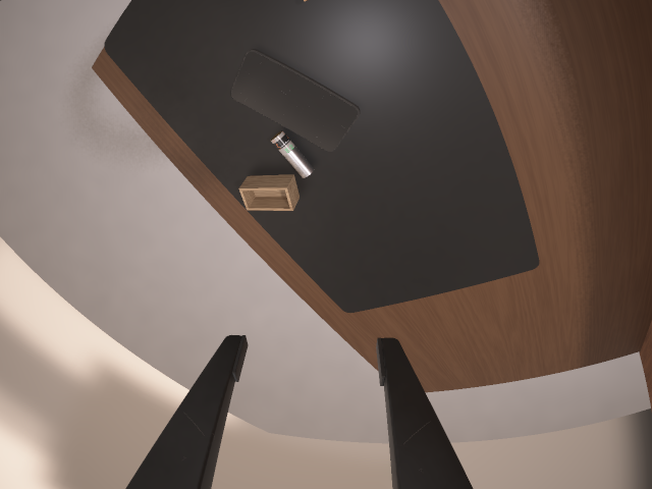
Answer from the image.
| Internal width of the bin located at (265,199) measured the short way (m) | 0.033 metres |
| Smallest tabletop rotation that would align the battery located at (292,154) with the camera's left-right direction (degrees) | 53 degrees |
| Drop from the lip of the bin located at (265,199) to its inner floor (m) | 0.029 metres |
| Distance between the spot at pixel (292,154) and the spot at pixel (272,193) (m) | 0.094 metres |
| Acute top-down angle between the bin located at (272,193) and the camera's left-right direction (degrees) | 9 degrees |
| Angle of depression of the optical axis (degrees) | 43 degrees |
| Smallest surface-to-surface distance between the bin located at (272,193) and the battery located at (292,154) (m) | 0.017 metres |
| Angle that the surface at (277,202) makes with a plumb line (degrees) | 1 degree |
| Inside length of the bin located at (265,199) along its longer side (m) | 0.069 metres |
